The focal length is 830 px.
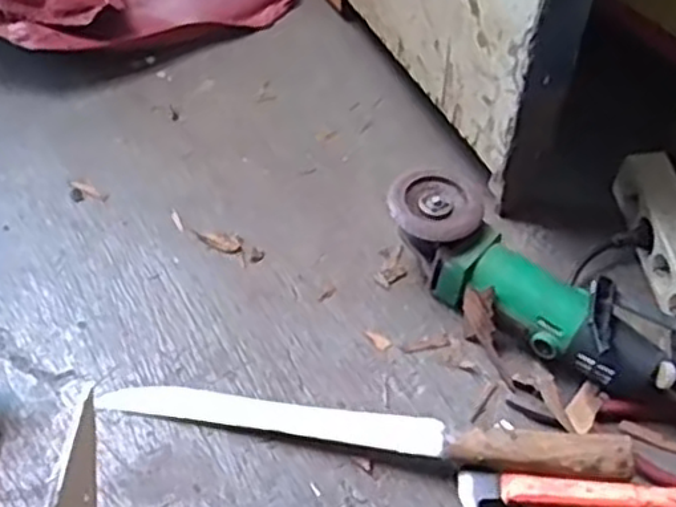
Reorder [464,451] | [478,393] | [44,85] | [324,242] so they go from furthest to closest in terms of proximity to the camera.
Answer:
[44,85], [324,242], [478,393], [464,451]

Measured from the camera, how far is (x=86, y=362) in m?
0.73

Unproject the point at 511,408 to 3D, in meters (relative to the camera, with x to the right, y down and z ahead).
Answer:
(0.150, 0.134, 0.723)

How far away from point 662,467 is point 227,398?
14.38 inches

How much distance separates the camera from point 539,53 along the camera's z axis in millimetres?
686

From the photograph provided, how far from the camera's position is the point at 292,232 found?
32.27 inches

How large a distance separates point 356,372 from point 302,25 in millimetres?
470

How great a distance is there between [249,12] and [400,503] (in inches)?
24.09

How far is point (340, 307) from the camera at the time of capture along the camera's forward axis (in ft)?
2.54

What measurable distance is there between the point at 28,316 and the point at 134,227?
0.14 metres

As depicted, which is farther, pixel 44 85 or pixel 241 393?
pixel 44 85

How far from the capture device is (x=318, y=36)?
0.99 metres

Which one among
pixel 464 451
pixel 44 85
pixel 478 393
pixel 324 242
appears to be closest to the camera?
pixel 464 451

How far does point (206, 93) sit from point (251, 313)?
296 mm

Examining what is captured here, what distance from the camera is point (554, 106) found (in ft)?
2.45

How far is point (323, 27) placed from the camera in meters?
1.00

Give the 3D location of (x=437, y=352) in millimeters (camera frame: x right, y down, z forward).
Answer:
(90, 89, 754)

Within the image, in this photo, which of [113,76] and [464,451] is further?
[113,76]

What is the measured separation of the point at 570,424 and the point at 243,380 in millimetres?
280

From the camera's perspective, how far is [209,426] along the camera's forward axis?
2.282ft

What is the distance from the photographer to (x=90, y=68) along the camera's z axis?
0.95 metres

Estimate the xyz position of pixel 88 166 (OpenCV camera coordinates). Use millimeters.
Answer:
(-264, -92, 863)
